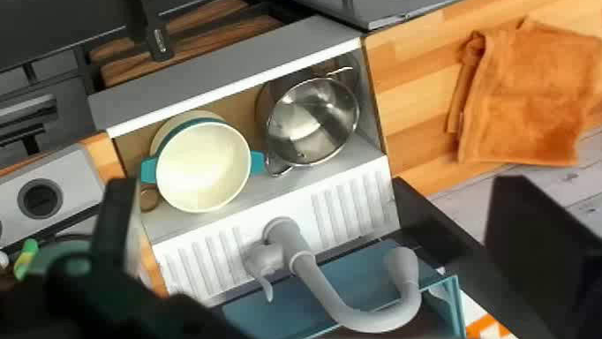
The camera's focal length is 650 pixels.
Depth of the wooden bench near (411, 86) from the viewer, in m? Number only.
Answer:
0.812
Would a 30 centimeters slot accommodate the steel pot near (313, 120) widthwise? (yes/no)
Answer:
yes
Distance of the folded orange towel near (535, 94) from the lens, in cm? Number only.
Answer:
83.8
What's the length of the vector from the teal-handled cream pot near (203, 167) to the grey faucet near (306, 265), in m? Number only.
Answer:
0.183
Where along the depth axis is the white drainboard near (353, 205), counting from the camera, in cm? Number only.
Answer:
84.3
